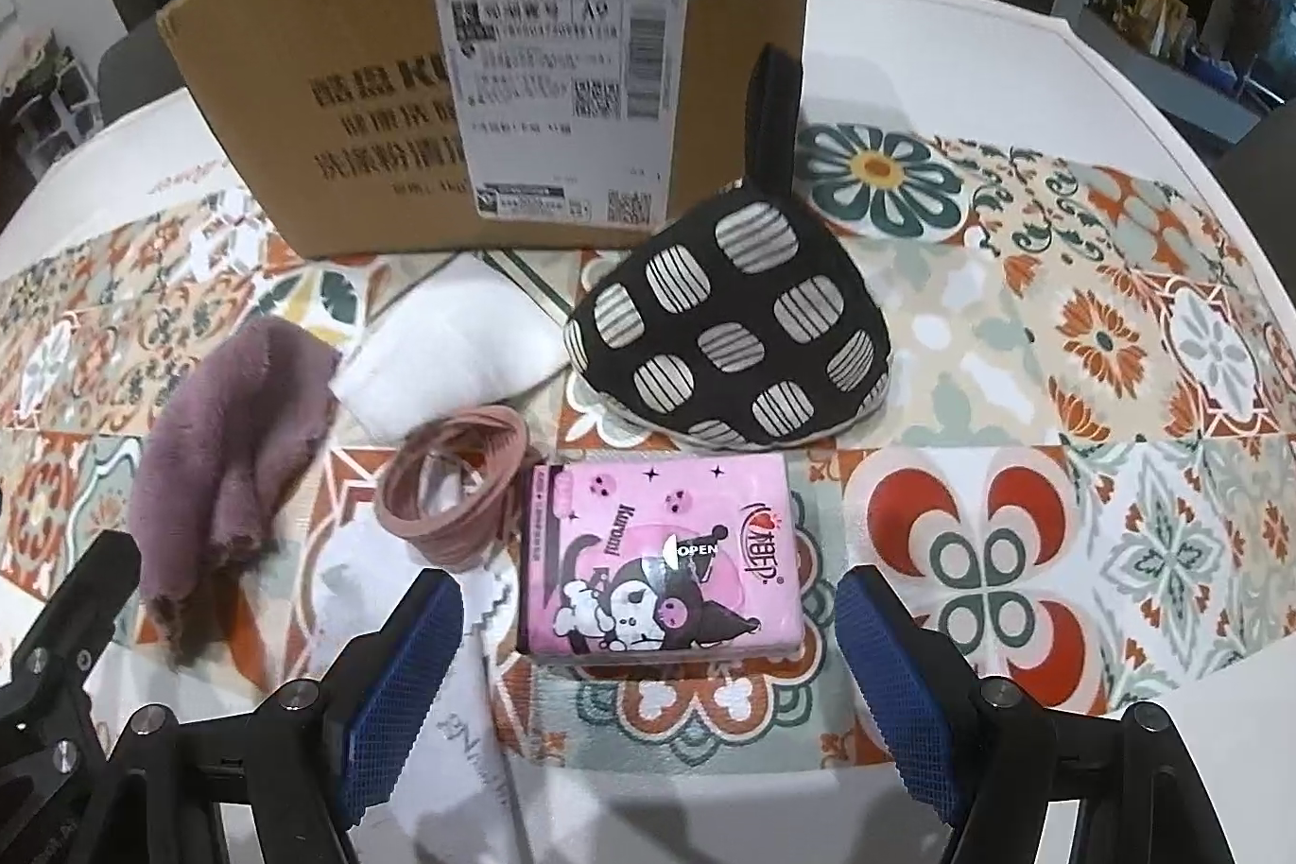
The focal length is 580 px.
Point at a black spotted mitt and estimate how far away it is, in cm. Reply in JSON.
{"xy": [734, 333], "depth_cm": 15.1}
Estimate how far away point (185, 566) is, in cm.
14.2
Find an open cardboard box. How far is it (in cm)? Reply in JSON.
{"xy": [488, 49], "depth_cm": 14.7}
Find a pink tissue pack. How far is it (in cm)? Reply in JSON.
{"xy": [663, 555], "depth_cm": 13.9}
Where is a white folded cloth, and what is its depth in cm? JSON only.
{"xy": [450, 361], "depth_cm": 18.2}
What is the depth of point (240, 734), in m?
0.06
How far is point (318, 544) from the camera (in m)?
0.17
